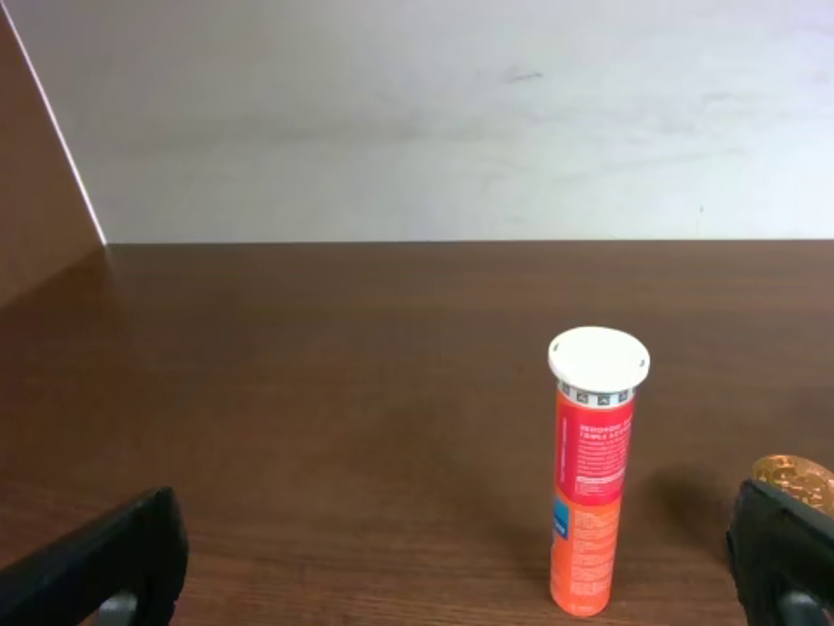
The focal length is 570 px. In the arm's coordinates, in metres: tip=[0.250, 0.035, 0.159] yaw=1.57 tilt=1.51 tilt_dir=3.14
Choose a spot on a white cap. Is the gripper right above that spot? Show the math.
White cap: pixel (596, 357)
Going straight down, the gripper lands: below the picture
Offset right in the picture ≈ 0.044 m
Offset up in the picture ≈ 0.090 m
Picture right, in the arm's axes = (cos(yaw), sin(yaw)) = (cos(1.57), sin(1.57)) = (0.001, 1.000)
Picture up, in the arm's axes = (-sin(yaw), cos(yaw)) = (-1.000, 0.001)
Move = offset right × picture right + offset up × picture up = 0.044 × (0.001, 1.000) + 0.090 × (-1.000, 0.001) = (-0.090, 0.044) m
Goal = tip + move = (0.250, 0.035) + (-0.090, 0.044) = (0.160, 0.079) m
Length of the move = √((-0.090)² + 0.044²) = 0.100 m
Lined up (within 0.02 m)? 0.100 ≥ 0.02, so no
